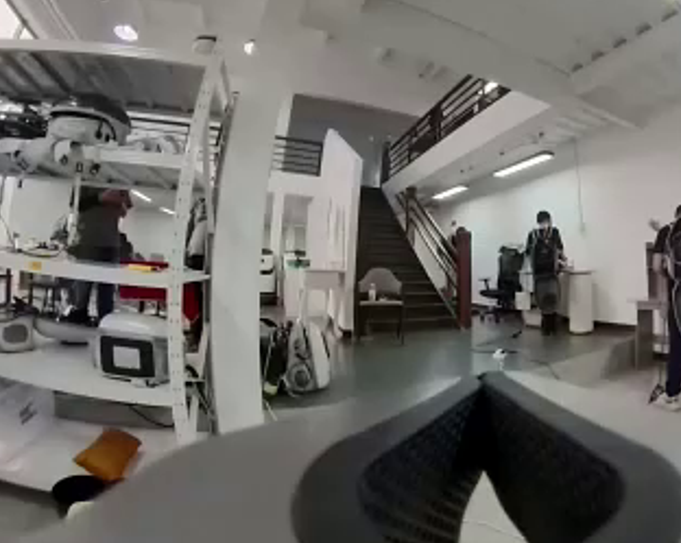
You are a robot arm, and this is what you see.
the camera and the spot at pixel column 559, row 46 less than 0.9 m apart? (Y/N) N
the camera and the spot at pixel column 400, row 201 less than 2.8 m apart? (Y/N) N
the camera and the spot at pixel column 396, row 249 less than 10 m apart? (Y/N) Y
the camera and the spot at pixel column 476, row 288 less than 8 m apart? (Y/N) Y
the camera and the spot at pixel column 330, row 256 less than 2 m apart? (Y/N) N
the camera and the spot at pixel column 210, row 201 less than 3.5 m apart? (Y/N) Y
